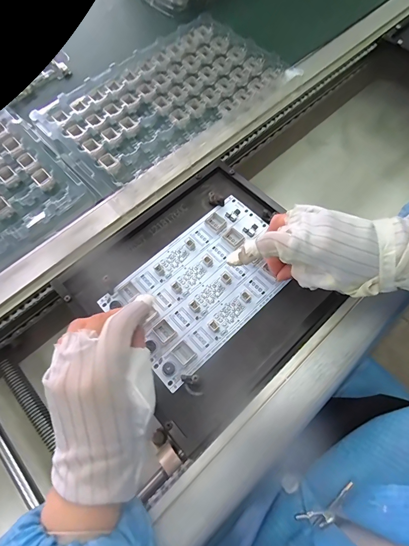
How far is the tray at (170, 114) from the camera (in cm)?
44.7
